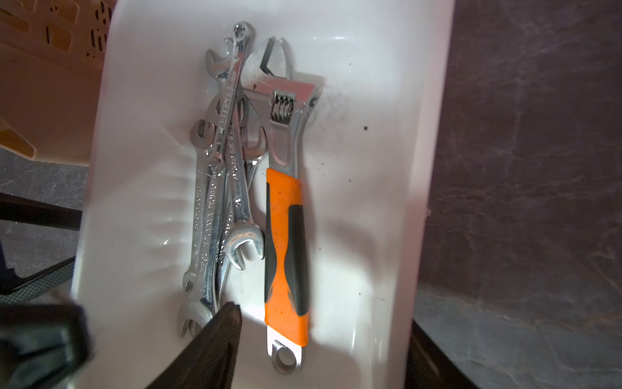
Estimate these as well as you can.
[request] How far past the fingertips, in the pointing direction, is the orange-handled wrench at column 285, row 242? A rough figure will do.
[reply] Close to 0.04 m.
